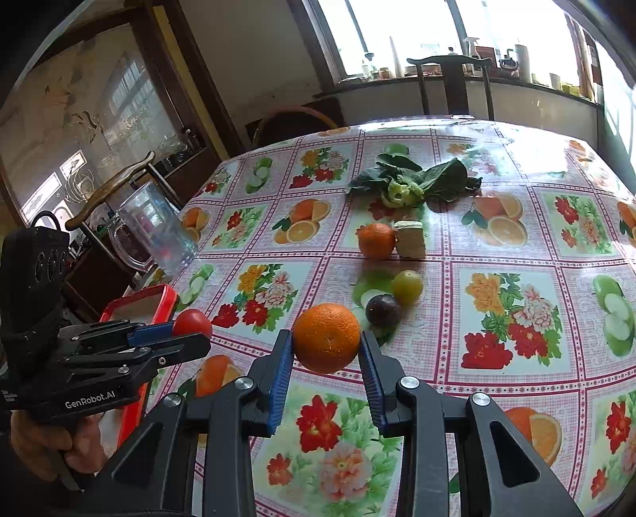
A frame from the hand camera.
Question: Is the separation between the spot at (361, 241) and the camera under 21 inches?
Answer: yep

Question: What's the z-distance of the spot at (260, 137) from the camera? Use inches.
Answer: The spot at (260, 137) sits about 65.1 inches away.

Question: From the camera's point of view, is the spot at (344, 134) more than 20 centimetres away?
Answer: yep

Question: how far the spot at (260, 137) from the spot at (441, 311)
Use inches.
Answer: Around 76.2 inches.

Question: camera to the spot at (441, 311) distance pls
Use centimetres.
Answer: I'd say 17.9 centimetres.

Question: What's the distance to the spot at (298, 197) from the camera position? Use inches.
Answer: I'd estimate 14.3 inches.

